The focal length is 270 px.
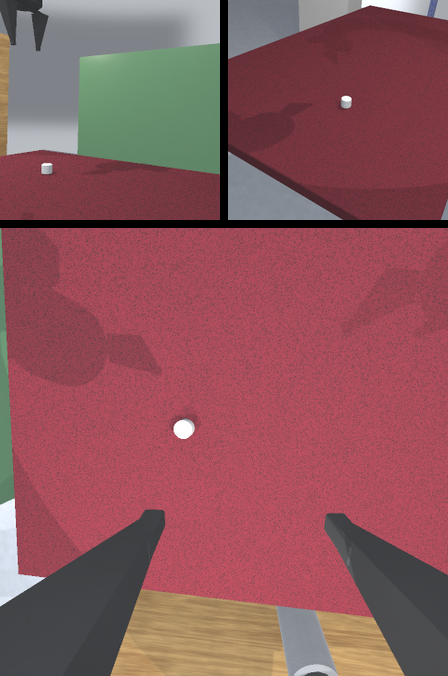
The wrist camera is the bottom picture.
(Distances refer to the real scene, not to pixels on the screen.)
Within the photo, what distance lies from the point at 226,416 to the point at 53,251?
31.7cm

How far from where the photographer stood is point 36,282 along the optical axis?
377 mm

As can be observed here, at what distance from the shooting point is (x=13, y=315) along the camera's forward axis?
388mm

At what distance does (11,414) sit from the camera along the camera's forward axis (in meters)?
0.42

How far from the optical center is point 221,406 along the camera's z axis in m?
0.40

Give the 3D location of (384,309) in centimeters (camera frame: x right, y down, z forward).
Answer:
(21.9, -19.5, 36.0)

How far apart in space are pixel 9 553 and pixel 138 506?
60.79 inches

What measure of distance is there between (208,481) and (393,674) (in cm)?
63.4

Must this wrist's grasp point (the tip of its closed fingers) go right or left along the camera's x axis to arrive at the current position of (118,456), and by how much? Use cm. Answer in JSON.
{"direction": "left", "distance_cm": 17.2}

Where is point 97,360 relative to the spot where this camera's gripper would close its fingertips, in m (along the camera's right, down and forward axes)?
(-0.191, -0.162, 0.279)

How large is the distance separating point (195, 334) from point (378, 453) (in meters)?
0.32

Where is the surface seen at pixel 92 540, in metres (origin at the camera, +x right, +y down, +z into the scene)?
(-0.219, 0.147, 0.459)

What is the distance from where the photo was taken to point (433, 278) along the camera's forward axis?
0.35 metres

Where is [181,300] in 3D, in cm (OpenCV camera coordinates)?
(-5.8, -20.9, 37.2)

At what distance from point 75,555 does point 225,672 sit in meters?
0.39

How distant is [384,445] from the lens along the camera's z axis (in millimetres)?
399

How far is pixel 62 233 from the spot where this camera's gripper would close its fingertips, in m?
0.46

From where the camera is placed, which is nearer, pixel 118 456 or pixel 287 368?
pixel 287 368

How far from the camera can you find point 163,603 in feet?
2.38

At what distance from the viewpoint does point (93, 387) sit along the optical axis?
1.324 feet

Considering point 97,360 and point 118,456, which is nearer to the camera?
point 97,360

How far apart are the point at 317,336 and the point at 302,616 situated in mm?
557

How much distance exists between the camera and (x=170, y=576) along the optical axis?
0.47m
